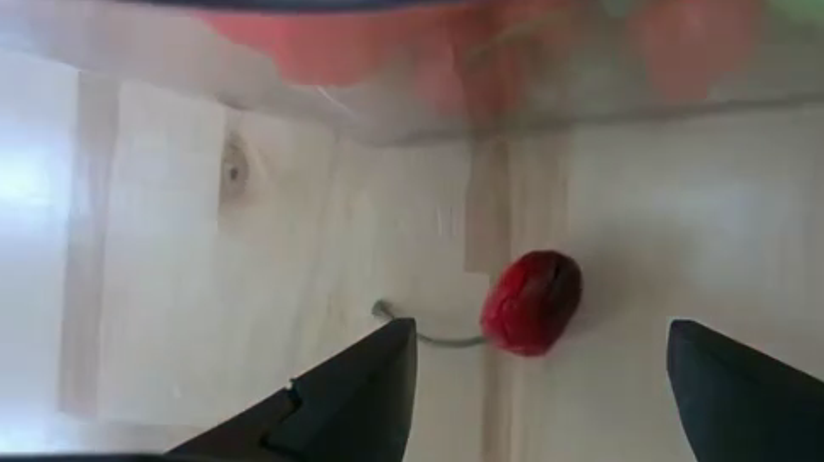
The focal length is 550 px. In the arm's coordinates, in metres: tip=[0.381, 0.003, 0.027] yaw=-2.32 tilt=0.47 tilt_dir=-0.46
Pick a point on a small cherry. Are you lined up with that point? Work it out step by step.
Small cherry: at (532, 301)
Where the gripper would land: (546, 340)
Gap right in the image ≈ -0.002 m
Gap up in the image ≈ 0.008 m
Image right, in the arm's axes = (cos(yaw), sin(yaw)) = (cos(-2.32), sin(-2.32)) = (-0.681, -0.732)
Image up, in the arm's axes = (-sin(yaw), cos(yaw)) = (0.732, -0.681)
Move = gap right * image right + gap up * image up = -0.002 * (-0.681, -0.732) + 0.008 * (0.732, -0.681) = (0.007, -0.004) m
Target = tip + move = (0.381, 0.003) + (0.007, -0.004) = (0.388, -0.001) m
Distance to move = sqrt(0.007^2 + (-0.004)^2) = 0.008 m
Lined up (within 0.02 m)? 0.008 < 0.02, so yes
